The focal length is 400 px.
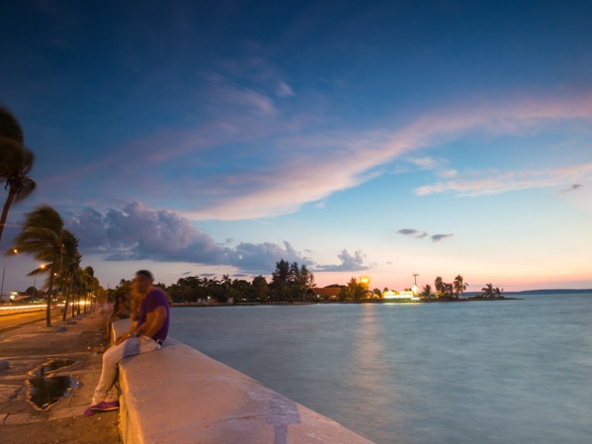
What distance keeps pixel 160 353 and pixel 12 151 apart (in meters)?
6.96

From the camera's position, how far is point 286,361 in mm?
25593

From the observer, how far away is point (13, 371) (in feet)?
27.7

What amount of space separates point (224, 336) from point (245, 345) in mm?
8332

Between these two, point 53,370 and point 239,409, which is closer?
point 239,409

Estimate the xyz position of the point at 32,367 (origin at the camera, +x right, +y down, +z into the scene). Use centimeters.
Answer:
(-606, 334, 890)

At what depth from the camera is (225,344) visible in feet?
113

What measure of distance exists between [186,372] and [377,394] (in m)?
14.0

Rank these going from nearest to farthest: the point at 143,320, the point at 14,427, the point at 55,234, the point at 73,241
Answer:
the point at 14,427 → the point at 143,320 → the point at 55,234 → the point at 73,241

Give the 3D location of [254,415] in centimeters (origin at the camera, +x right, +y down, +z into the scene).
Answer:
(-29, 133, 272)

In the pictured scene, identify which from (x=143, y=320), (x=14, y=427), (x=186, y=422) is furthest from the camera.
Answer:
(x=143, y=320)

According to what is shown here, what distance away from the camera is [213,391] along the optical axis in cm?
344

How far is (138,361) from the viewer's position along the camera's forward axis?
16.4 ft

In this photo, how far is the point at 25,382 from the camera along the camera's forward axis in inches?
286

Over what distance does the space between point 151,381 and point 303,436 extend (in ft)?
7.06

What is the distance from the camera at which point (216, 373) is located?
14.2ft

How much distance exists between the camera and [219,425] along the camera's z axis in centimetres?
249

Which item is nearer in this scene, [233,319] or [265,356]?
[265,356]

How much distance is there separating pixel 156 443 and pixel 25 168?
1005 centimetres

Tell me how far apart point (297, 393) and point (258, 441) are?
15.3 m

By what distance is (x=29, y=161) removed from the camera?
9.88 m

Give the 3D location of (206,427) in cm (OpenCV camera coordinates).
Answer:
(-56, 128, 246)

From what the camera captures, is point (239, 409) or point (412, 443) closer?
point (239, 409)
